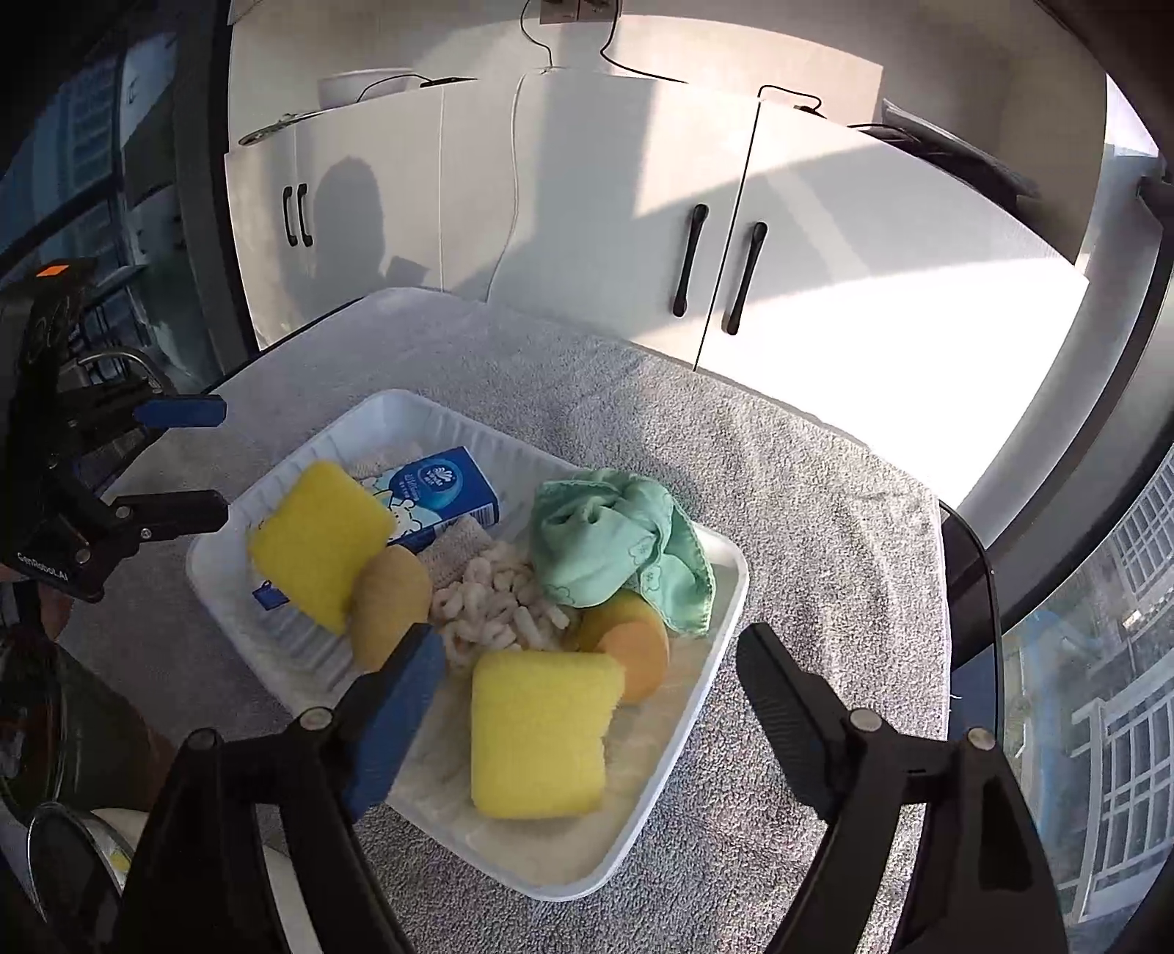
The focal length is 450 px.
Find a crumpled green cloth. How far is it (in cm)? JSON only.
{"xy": [624, 547], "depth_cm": 17.7}
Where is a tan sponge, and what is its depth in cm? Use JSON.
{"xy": [389, 602], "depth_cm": 17.7}
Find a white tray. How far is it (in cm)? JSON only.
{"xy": [558, 889], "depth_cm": 11.8}
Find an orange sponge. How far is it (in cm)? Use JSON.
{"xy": [632, 646], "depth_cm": 18.2}
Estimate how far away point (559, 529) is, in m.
0.18
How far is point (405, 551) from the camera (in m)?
0.19
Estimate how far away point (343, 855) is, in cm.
4.2
